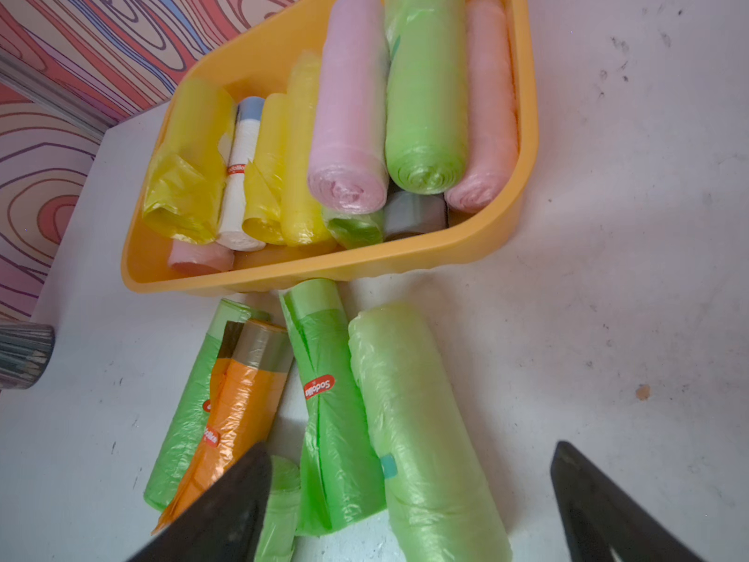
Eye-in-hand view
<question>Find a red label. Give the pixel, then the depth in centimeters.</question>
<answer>(321,385), 20.2cm</answer>
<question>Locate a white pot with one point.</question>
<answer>This image doesn't seem to have a white pot in it.</answer>
